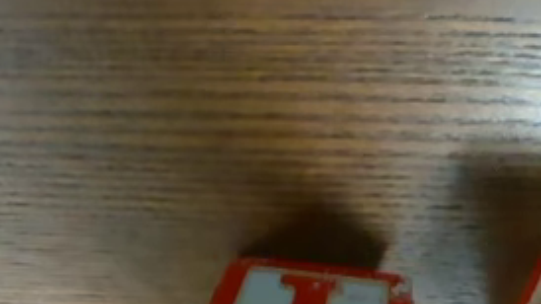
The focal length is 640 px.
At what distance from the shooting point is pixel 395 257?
0.10 m

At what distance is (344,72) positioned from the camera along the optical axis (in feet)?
0.28

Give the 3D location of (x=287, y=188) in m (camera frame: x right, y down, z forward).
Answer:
(0.003, 0.006, 0.097)

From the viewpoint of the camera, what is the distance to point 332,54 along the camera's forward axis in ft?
0.28

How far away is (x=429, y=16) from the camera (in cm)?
8.1

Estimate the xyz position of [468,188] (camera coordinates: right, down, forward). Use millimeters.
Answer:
(30, 6, 96)

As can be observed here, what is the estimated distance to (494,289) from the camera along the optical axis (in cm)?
10.9

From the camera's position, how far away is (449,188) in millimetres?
96

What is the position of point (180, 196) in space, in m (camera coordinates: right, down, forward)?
(-0.014, 0.007, 0.099)

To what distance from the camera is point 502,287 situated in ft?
0.35

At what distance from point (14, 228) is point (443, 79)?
0.230 feet

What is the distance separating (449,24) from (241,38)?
2.6cm

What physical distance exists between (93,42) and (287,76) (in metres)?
0.03

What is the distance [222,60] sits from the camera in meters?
0.09

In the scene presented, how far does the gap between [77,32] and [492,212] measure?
0.217ft

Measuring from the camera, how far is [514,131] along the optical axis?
0.296 feet

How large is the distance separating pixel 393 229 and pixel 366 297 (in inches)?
0.50

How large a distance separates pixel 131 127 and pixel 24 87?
15 mm
